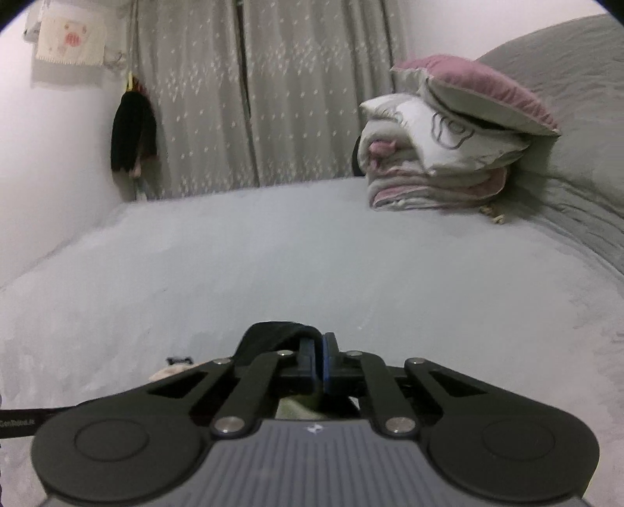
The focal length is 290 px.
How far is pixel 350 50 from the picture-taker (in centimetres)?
195.3

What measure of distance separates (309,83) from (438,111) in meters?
1.802

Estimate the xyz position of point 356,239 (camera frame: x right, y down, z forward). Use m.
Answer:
(0.103, -0.074, 0.693)

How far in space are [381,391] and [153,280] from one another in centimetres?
65.4

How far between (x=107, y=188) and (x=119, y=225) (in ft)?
4.974

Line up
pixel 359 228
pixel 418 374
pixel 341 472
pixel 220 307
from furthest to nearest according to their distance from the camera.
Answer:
pixel 359 228, pixel 220 307, pixel 418 374, pixel 341 472

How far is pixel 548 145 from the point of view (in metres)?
0.565

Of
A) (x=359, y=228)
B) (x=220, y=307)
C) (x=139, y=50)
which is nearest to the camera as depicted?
(x=220, y=307)

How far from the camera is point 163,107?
2.227 m

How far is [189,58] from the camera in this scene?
2.013 m

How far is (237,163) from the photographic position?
97.09 inches

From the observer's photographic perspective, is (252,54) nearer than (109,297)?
No

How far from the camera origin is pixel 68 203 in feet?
5.651

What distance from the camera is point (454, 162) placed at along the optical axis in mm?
714

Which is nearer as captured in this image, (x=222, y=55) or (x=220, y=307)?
(x=220, y=307)

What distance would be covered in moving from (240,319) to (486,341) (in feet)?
1.168

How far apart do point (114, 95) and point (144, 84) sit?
1.149 feet

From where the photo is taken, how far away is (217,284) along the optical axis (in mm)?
550

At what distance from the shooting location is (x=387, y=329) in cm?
38.1

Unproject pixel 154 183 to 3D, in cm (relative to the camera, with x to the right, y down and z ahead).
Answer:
(-163.2, -89.4, 257.4)

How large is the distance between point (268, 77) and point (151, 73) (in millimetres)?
1259

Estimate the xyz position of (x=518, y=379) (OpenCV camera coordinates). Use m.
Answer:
(0.236, 0.126, 0.255)

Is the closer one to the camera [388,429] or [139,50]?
[388,429]
